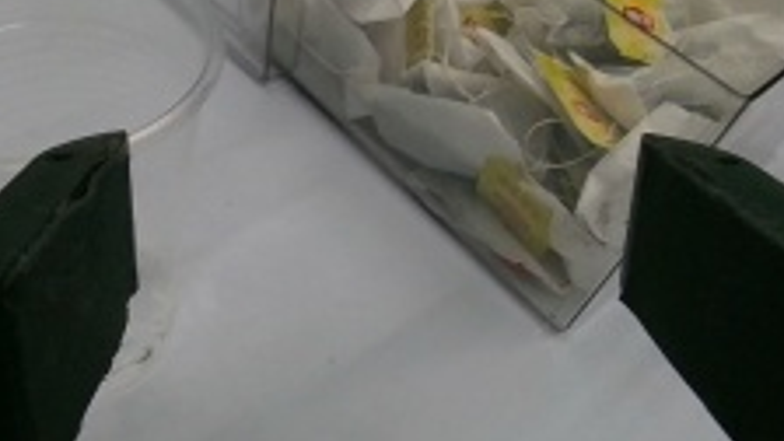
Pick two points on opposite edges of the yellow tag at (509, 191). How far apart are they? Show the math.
Actual size ≈ 2.6 cm
Opposite edges: (486, 165), (548, 236)
Size in the image = √((548 - 486)² + (236 - 165)²) = 94 px
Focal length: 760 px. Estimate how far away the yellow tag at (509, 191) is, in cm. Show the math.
Distance = focal length × actual size / size in the image = 760 × 2.6 / 94 = 21.0 cm
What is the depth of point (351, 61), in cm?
24.6
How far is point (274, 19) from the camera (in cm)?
26.5
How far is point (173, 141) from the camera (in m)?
0.140
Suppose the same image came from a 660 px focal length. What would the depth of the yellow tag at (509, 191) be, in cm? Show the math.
Distance = focal length × actual size / size in the image = 660 × 2.6 / 94 = 18.3 cm
